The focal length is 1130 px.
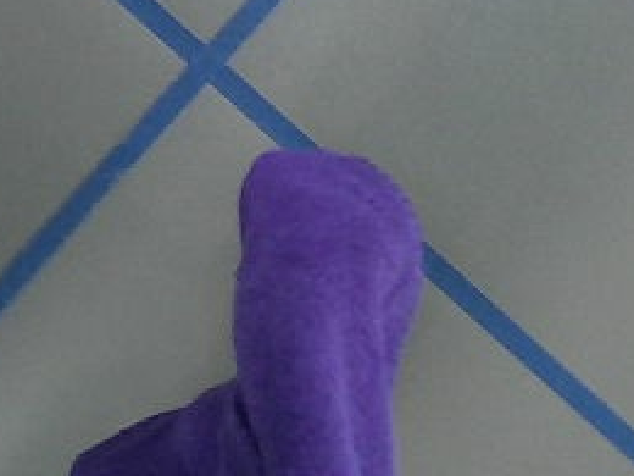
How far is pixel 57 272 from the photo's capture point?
404mm

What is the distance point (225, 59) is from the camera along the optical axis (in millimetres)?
421

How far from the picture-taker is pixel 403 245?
21.3 centimetres

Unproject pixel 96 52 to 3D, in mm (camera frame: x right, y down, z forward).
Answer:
(-82, -69, 410)

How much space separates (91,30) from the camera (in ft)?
1.35

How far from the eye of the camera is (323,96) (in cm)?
43.0

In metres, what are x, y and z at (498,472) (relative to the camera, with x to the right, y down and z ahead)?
(0.067, 0.087, 0.440)

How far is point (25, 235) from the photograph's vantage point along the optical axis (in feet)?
1.32

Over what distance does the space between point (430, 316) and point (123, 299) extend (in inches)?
4.57

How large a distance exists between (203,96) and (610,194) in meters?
0.17

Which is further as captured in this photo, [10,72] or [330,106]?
[330,106]

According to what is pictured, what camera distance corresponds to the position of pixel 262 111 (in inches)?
16.69

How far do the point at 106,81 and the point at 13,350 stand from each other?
0.336ft

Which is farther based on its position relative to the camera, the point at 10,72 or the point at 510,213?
the point at 510,213

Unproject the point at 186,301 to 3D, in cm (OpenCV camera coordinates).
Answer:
(-4.8, 2.3, 41.5)

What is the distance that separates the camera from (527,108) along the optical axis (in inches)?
17.67

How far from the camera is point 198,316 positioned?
16.37 inches

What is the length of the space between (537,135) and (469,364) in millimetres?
93

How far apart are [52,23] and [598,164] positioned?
0.22 metres
